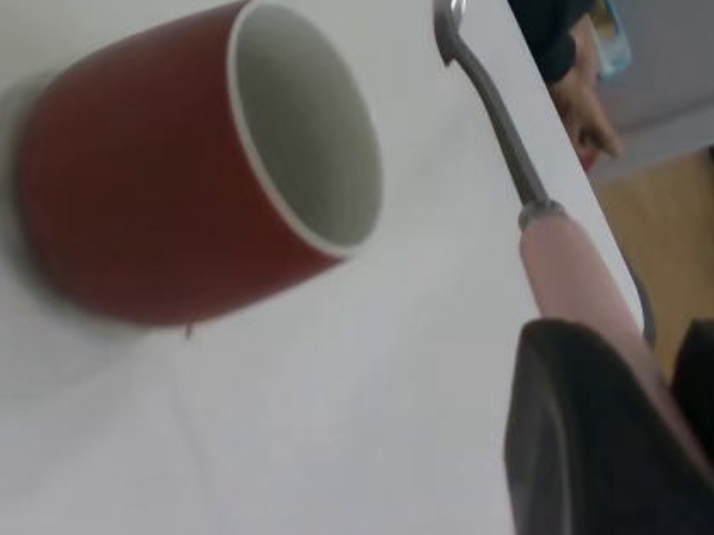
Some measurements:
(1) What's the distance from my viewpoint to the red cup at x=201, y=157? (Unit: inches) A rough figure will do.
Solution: 10
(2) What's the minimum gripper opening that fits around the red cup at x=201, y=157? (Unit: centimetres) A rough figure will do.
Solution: 11
